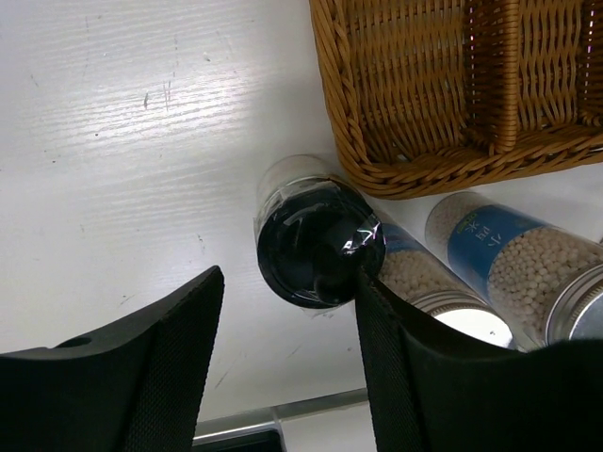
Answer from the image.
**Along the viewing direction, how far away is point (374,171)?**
0.213 m

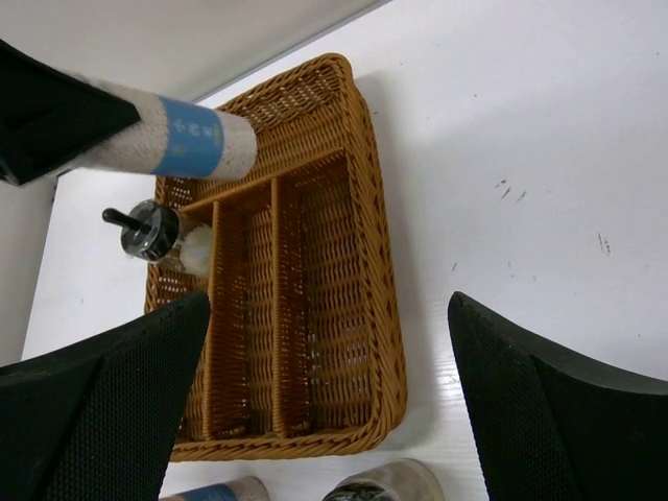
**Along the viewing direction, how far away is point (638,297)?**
0.297 m

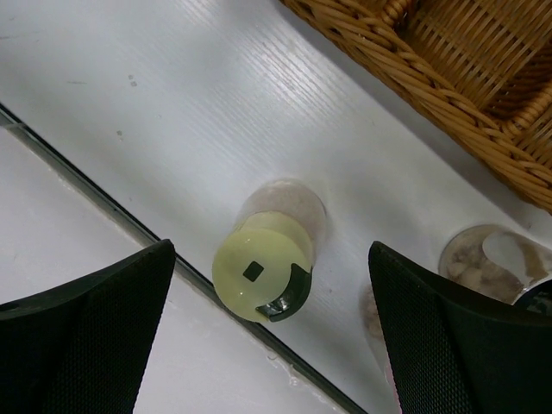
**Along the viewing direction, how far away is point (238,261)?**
0.154 m

